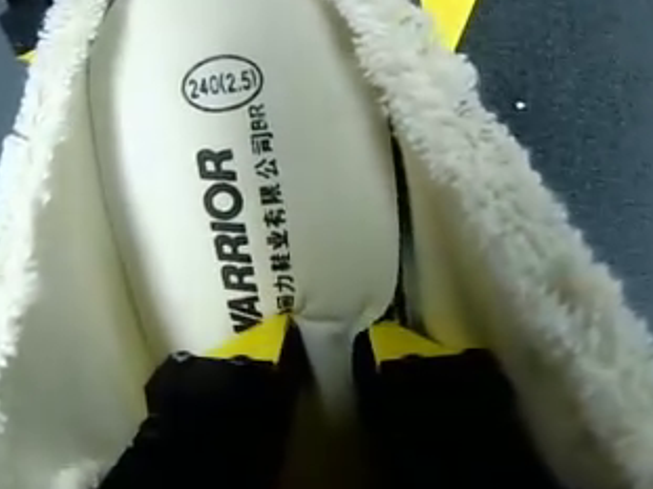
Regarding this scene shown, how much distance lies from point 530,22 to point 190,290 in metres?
0.107

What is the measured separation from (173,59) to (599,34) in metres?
0.107

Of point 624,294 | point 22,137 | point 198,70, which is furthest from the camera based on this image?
point 624,294

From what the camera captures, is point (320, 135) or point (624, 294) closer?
point (320, 135)

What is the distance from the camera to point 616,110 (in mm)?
97

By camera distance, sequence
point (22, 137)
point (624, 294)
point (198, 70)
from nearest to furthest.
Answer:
1. point (22, 137)
2. point (198, 70)
3. point (624, 294)

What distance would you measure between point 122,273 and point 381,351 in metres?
0.061

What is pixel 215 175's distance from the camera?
0.301 ft

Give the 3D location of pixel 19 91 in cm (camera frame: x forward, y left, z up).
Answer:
(11.8, 10.5, 4.6)

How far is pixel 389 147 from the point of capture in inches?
3.47

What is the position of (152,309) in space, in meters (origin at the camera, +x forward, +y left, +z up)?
(0.102, 0.042, -0.017)

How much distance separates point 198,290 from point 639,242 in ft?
0.395

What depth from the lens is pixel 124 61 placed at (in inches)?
3.24

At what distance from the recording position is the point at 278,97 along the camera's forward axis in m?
0.086

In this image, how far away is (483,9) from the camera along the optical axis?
0.310ft

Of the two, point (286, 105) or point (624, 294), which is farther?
point (624, 294)

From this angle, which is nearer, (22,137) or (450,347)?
(22,137)

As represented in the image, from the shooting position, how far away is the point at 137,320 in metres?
0.102

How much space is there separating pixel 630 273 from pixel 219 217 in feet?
0.377

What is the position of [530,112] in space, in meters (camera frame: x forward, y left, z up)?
(0.101, -0.052, 0.032)

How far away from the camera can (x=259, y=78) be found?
84mm

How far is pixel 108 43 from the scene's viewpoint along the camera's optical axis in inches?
3.16

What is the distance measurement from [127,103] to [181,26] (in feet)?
0.068
